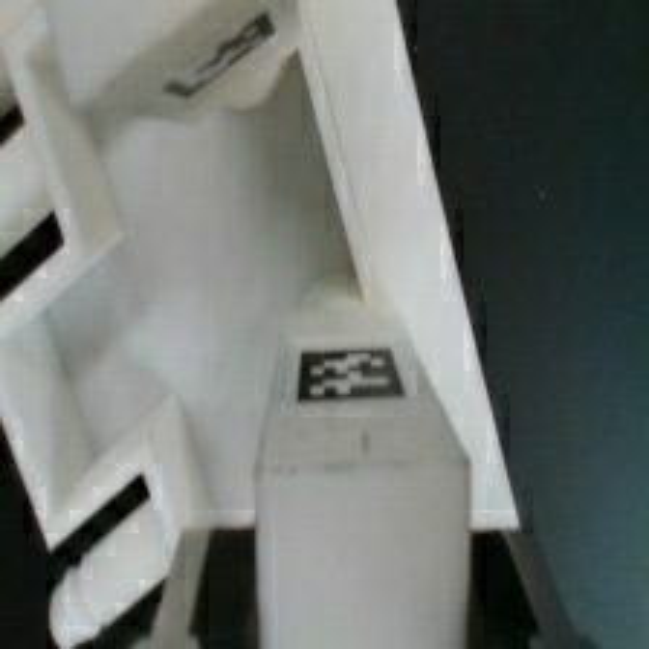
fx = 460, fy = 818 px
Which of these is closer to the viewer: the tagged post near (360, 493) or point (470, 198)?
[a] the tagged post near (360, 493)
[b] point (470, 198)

[a]

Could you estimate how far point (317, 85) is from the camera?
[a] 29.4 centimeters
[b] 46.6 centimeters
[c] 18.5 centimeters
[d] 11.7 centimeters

[d]

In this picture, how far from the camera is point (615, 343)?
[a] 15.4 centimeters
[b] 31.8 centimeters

[a]

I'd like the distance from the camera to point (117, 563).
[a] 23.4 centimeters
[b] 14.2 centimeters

[b]

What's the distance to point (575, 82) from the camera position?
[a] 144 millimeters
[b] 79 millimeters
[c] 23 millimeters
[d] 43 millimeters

[a]

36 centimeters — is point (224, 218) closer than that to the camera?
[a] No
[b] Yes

[b]

